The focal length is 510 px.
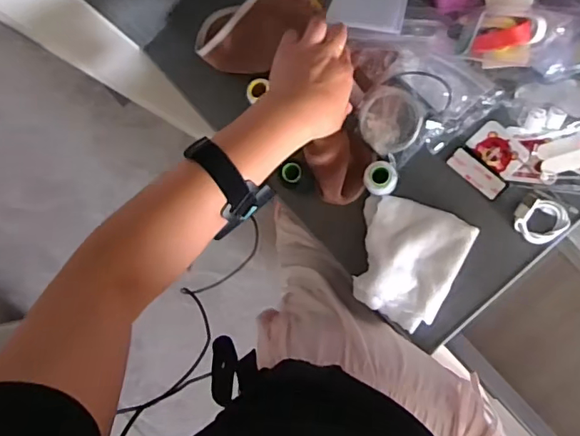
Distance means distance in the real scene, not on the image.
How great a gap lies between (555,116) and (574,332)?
12.00 inches

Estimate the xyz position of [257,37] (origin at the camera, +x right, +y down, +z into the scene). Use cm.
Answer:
(-3.4, -18.9, 54.1)

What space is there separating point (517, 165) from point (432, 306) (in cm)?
16.7

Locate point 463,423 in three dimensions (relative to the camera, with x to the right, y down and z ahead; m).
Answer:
(0.140, 0.165, 0.410)

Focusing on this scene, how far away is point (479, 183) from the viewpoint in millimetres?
513

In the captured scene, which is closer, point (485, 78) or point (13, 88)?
point (485, 78)

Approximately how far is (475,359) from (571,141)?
24.3 cm

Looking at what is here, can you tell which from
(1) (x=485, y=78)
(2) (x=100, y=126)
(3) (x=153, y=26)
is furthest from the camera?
(2) (x=100, y=126)

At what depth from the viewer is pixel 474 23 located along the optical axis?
1.624 ft

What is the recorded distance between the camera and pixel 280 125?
0.41 m

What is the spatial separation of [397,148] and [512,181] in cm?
12.2

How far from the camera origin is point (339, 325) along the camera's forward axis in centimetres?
50.6

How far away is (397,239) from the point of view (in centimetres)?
51.0

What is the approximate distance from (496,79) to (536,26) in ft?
0.20

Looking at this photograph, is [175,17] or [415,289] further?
[175,17]

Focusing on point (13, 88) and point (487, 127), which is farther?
point (13, 88)

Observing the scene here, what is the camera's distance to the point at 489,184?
0.51 metres

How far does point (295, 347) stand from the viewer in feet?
1.55

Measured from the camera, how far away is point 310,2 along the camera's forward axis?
52.7 centimetres

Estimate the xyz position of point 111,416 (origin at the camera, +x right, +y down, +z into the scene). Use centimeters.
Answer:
(-9.4, 10.4, 27.3)

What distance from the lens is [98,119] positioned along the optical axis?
53.52 inches

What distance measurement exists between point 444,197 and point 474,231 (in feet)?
0.16

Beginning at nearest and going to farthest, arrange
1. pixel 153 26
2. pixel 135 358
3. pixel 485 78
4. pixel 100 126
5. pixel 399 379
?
pixel 399 379, pixel 485 78, pixel 153 26, pixel 135 358, pixel 100 126
